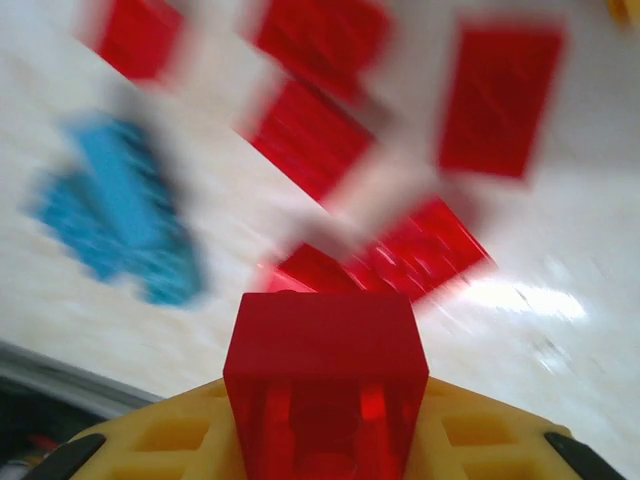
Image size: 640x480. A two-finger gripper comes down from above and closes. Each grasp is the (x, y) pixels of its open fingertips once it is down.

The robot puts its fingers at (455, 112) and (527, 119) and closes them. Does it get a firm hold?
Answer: No

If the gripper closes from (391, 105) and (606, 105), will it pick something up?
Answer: Yes

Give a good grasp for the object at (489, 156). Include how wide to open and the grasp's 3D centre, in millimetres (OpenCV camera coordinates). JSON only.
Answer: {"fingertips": [[414, 100], [575, 110]], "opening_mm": 54, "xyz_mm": [61, -50, 141]}

